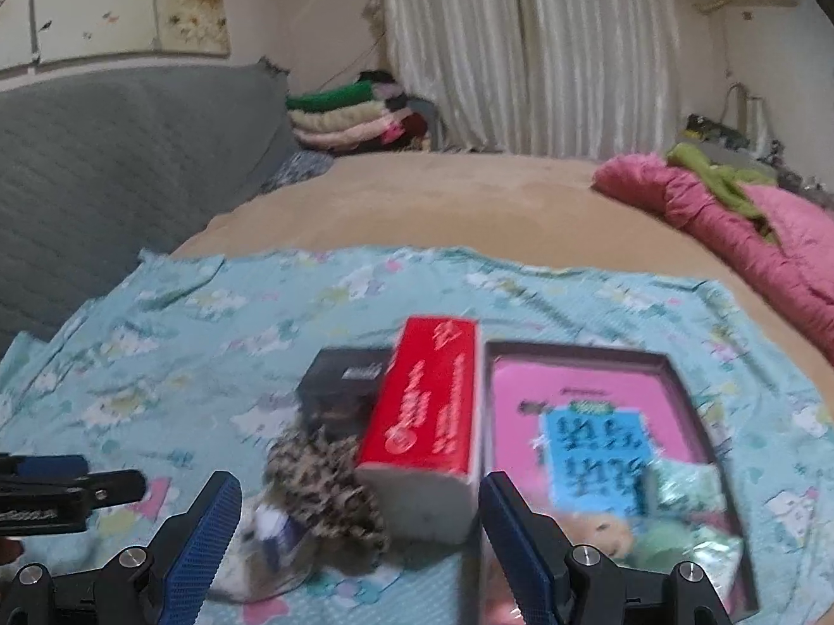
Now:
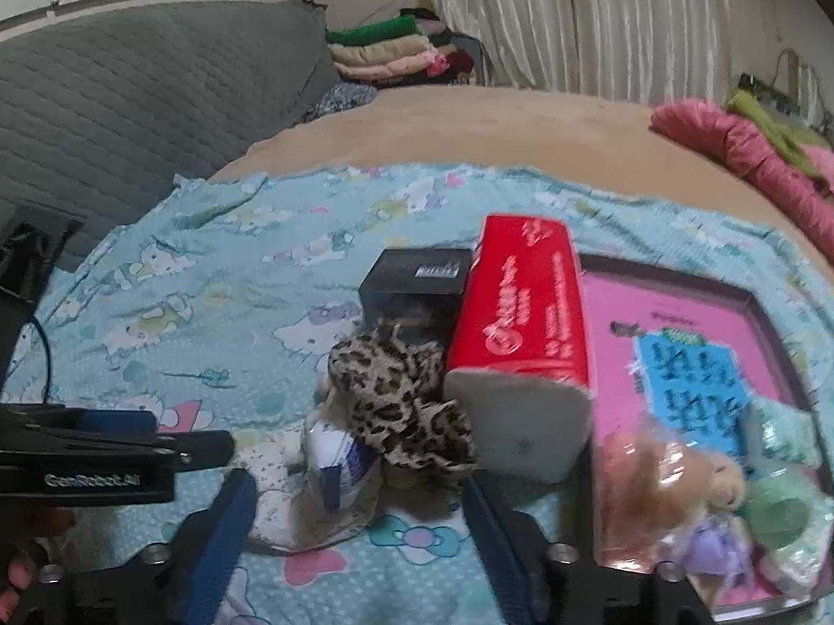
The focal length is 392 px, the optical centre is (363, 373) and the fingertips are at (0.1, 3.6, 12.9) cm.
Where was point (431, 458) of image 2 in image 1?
[347, 530]
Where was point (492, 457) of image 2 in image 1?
[403, 525]
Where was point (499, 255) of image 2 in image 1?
[409, 360]
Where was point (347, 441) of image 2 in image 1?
[281, 520]
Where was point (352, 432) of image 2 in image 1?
[286, 511]
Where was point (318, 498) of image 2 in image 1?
[264, 561]
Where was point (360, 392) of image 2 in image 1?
[288, 485]
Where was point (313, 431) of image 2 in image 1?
[258, 510]
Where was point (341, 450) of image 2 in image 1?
[276, 526]
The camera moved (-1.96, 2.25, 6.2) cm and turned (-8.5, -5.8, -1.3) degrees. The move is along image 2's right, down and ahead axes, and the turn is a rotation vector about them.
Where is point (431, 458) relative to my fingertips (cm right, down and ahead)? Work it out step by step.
Same point in image 1: (347, 530)
Lens distortion: too large to triangulate
Depth by eye ≈ 17.1 cm
Right of the camera = (x − centre x) × depth ÷ focal length = (431 − 363) × 17.1 ÷ 392 = 3.0 cm
Down from the camera = (y − centre y) × depth ÷ focal length = (458 − 373) × 17.1 ÷ 392 = 3.7 cm
Offset = (right, down, depth) − fingertips = (3.0, 3.7, 17.1) − (0.1, 3.6, 12.9) = (2.9, 0.1, 4.2) cm
Between the fingers? no
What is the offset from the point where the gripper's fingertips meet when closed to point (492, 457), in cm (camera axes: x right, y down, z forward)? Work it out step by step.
Same point in image 1: (403, 525)
Lens distortion: too large to triangulate
Depth by eye ≈ 20.5 cm
Right of the camera ≈ 7.1 cm
Down from the camera ≈ 4.6 cm
Offset = (right, down, depth) − fingertips = (7.1, 4.6, 20.5) − (0.1, 3.6, 12.9) = (7.0, 1.0, 7.6) cm
Between the fingers? no
